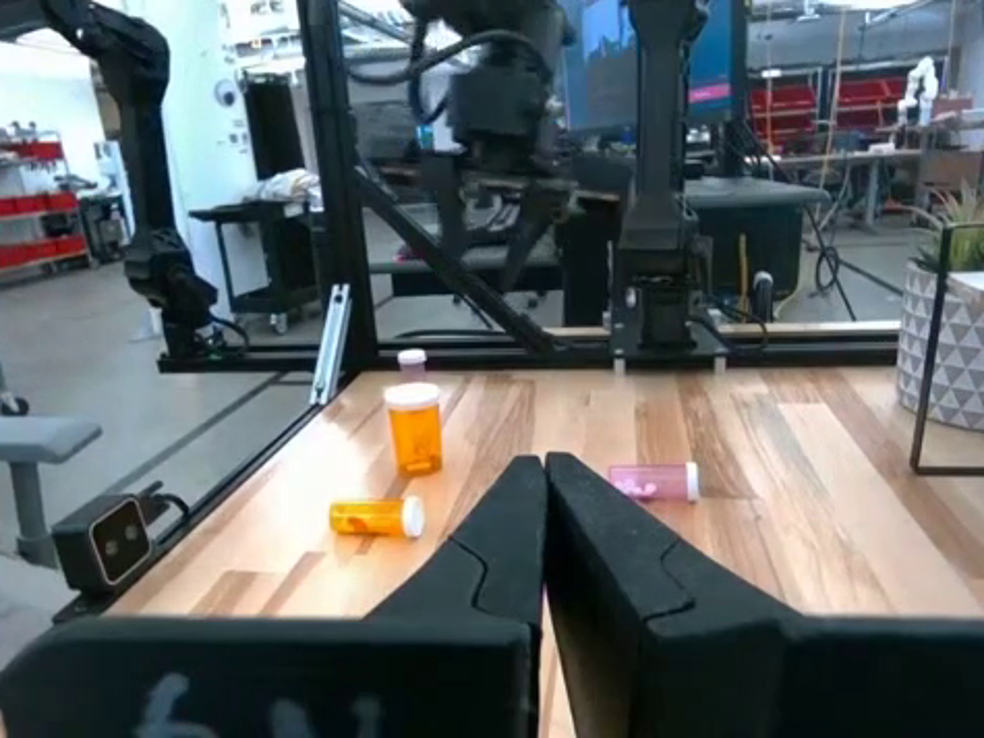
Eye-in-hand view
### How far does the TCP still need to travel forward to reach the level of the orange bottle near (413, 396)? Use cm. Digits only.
41.3

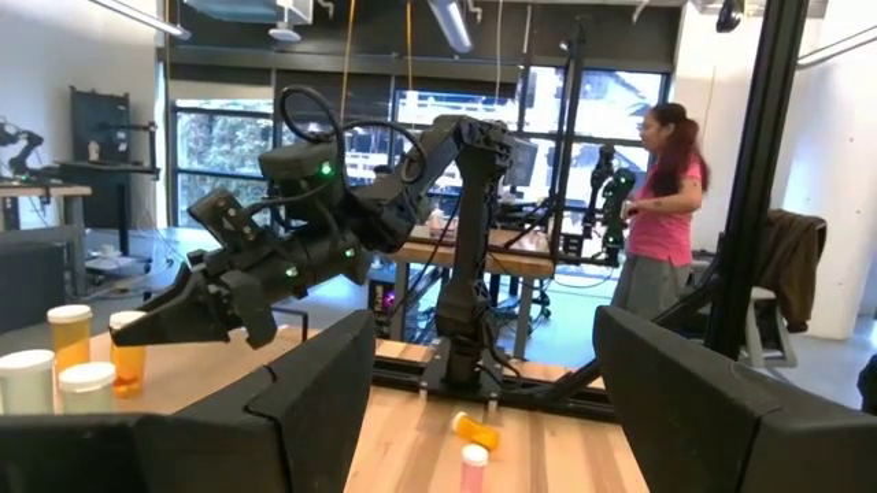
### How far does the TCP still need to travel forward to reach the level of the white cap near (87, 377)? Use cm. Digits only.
12.0

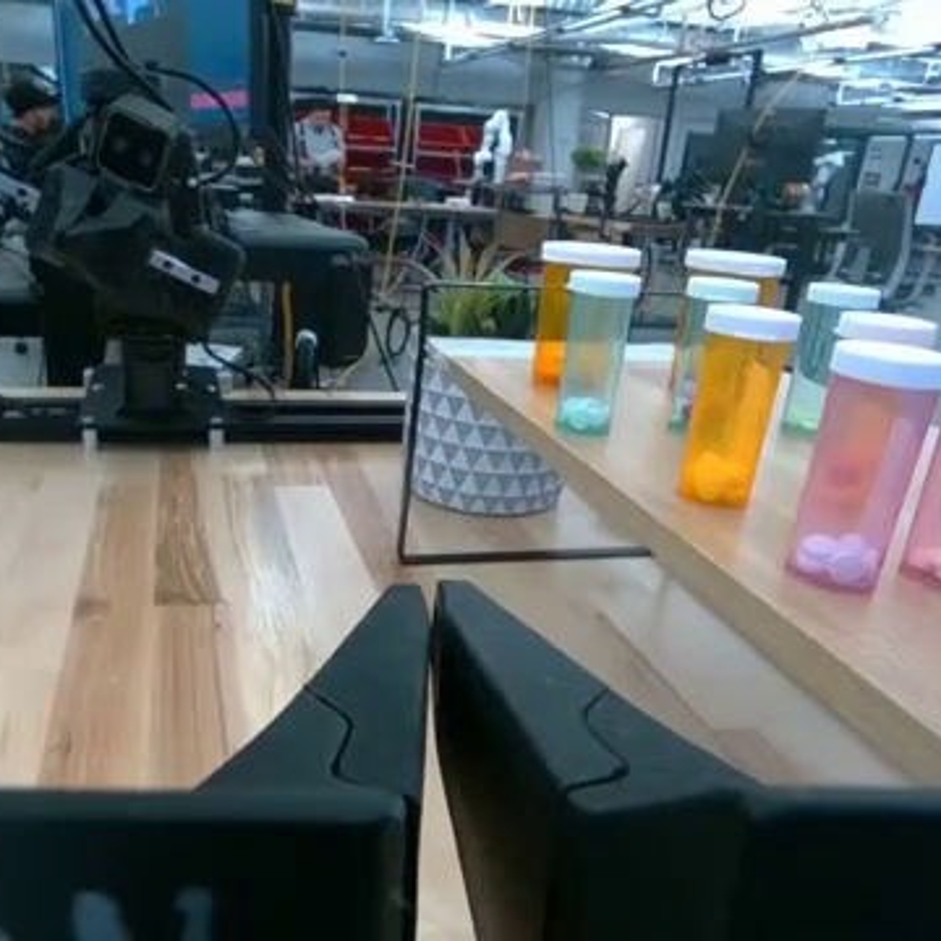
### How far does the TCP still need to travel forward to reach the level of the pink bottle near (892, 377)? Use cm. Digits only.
9.9

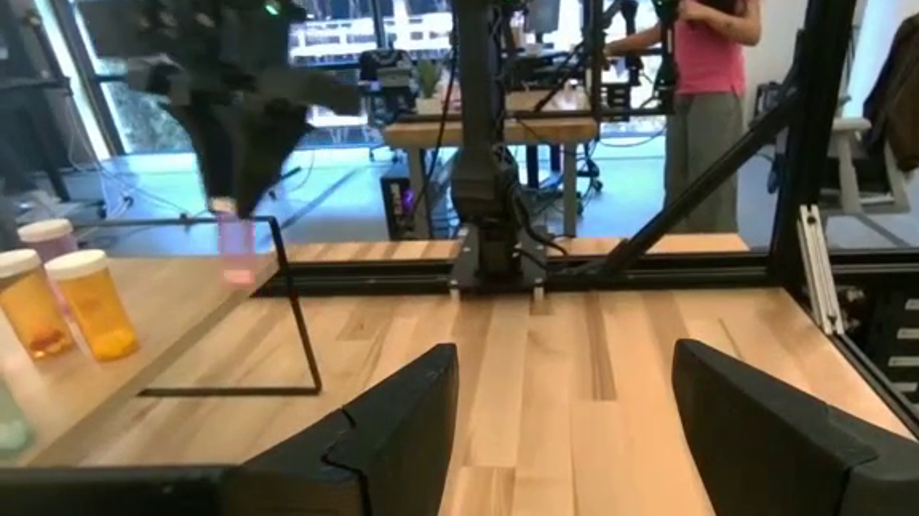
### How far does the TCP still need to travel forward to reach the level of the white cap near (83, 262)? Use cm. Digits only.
16.9

